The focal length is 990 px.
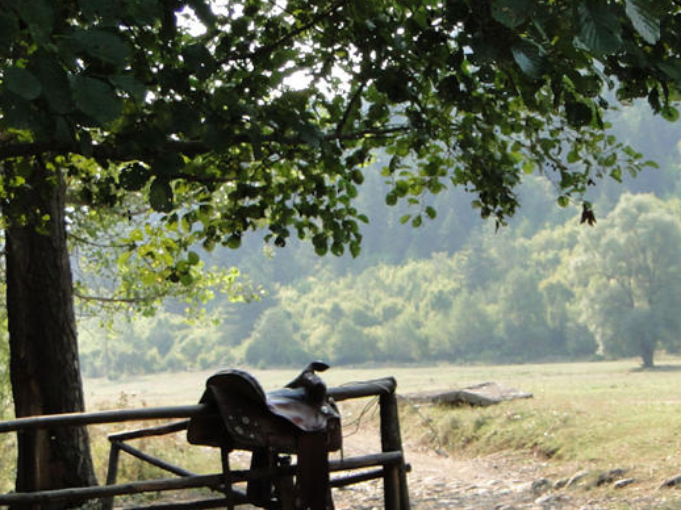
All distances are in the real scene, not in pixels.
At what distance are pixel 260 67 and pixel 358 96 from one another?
0.50 m

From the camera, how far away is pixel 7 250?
9.29 metres

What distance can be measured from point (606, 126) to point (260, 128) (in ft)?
8.16

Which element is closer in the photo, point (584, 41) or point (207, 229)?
point (584, 41)

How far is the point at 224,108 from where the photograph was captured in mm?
3950

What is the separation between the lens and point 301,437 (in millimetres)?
5580

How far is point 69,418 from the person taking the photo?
540 cm

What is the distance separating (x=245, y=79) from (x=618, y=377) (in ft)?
120

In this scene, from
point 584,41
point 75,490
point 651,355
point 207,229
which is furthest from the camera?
point 651,355

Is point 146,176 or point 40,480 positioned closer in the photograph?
point 146,176

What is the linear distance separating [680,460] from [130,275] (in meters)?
7.40

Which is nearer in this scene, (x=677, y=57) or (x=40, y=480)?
(x=677, y=57)

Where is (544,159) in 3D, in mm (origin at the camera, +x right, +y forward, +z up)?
(1284, 6266, 593)

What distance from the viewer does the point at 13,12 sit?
8.26ft

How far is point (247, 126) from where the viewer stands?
420 centimetres

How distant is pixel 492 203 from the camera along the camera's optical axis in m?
6.12

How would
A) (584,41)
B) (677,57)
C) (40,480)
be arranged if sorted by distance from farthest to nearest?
(40,480)
(677,57)
(584,41)

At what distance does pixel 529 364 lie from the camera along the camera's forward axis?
74886 millimetres

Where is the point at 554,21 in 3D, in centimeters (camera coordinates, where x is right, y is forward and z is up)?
(56, 263, 61)

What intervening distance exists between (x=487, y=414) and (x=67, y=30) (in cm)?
1783

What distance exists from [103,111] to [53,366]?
7.13m

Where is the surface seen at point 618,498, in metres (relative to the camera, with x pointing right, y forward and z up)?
(3.28, 11.47, -2.88)

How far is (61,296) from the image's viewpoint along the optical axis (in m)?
9.25
